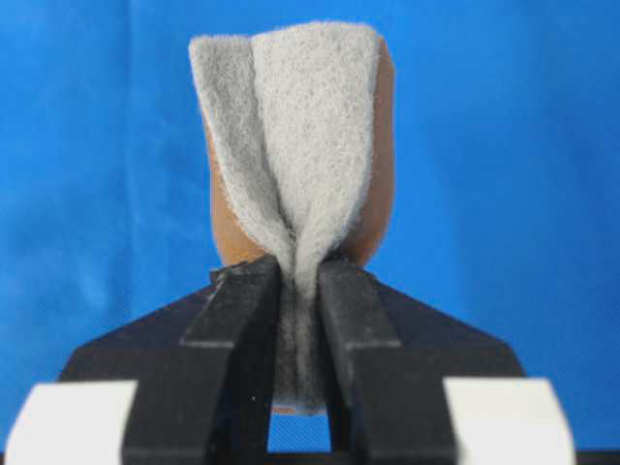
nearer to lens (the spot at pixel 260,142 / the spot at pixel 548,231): the spot at pixel 260,142
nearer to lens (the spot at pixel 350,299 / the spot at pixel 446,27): the spot at pixel 350,299
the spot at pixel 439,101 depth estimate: 33.6 cm
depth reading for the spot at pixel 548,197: 30.8 cm
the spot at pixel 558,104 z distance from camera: 32.9 cm
